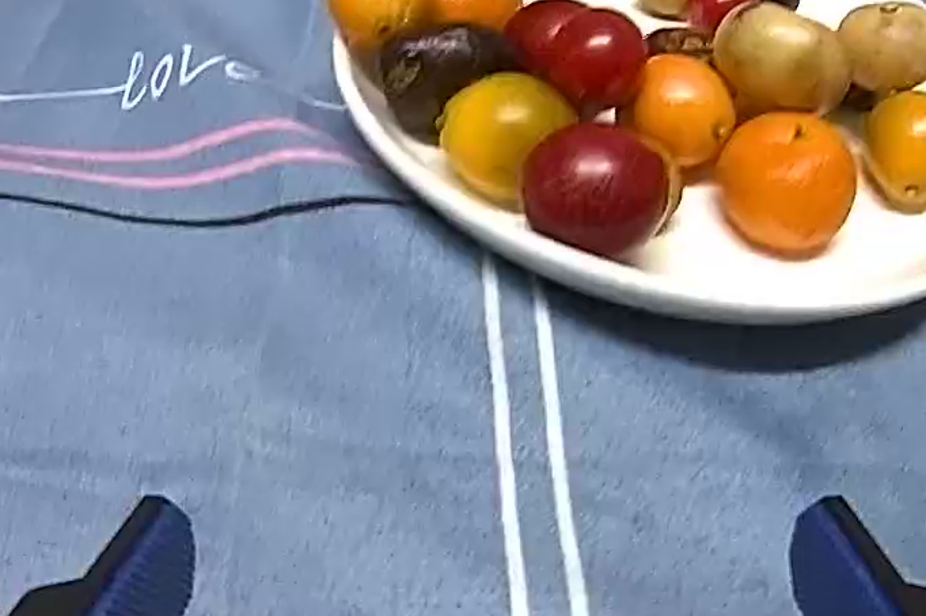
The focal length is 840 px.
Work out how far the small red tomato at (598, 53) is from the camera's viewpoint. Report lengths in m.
Around 0.247 m
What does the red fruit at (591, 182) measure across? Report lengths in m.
Around 0.039 m
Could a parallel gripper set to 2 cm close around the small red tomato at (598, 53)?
No
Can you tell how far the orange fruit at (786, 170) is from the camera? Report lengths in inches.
Around 9.2 in
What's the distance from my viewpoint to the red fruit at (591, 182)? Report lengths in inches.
Around 8.2 in
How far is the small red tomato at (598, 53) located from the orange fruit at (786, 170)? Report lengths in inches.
Around 2.6 in
